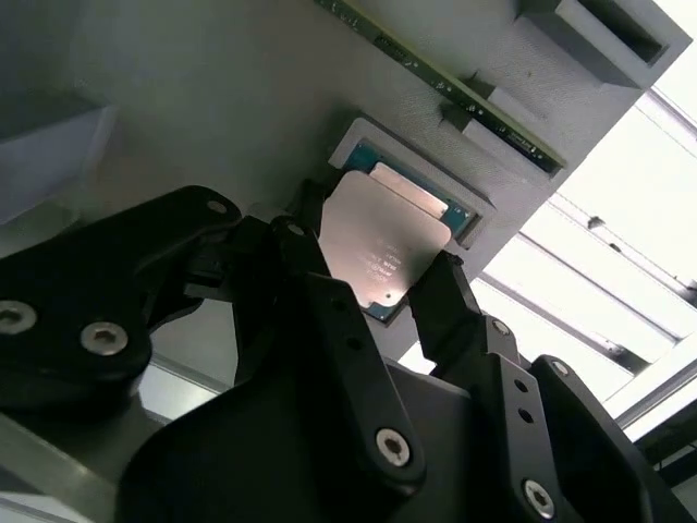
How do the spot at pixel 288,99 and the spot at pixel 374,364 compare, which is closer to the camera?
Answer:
The spot at pixel 374,364
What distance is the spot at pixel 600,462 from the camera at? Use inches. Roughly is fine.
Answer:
3 inches
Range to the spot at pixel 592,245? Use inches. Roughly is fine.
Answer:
7 inches
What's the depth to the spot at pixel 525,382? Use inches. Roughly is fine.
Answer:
4 inches
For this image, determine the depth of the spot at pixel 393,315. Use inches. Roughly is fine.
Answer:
6 inches
